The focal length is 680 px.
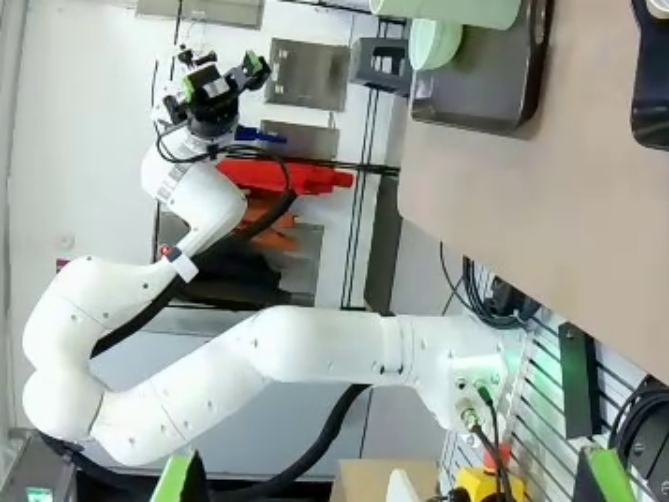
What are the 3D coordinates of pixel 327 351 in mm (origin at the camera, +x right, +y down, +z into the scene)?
(-11, 138, 928)

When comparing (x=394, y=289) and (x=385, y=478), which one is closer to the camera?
(x=385, y=478)

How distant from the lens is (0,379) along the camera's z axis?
390.4 cm

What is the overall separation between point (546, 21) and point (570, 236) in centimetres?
23.2

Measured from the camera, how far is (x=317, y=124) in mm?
4146

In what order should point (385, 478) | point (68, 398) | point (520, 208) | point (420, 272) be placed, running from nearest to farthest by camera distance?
point (520, 208), point (68, 398), point (385, 478), point (420, 272)

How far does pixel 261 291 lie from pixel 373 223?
86.2cm

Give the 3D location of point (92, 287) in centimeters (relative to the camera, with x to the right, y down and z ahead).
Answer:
(-35.2, 5.1, 94.6)

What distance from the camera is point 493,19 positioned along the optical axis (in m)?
0.728

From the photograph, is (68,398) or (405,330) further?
(405,330)

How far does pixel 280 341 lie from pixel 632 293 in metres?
0.523

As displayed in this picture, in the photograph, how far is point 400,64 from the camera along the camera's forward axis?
4.092 metres

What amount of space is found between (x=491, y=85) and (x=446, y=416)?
0.495 m

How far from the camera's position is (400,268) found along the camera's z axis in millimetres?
4082

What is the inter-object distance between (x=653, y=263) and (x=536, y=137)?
0.243 m

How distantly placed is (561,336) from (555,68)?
354 mm

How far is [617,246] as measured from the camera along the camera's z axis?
1.716ft

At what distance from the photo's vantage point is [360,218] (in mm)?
4403

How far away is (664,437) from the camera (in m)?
0.607

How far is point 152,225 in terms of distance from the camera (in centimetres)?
399.7

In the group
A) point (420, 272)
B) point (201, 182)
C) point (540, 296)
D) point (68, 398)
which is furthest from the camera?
point (420, 272)

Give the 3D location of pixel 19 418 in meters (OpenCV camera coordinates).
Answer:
(-2.069, 1.068, 4.027)

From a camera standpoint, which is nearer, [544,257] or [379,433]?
[544,257]
